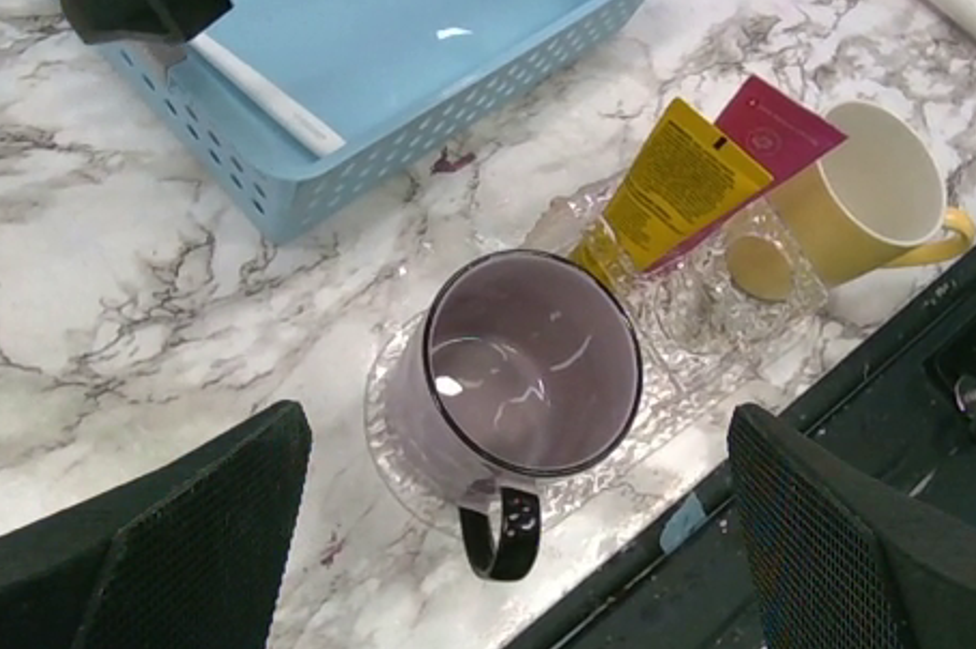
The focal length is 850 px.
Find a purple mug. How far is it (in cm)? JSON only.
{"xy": [517, 381], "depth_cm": 39.6}
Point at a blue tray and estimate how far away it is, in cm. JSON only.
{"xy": [426, 24], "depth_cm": 46.5}
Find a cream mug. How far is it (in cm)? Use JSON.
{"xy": [888, 218], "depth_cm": 43.8}
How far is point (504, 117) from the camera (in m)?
0.465
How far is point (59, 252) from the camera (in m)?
0.351
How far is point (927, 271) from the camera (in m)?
0.553
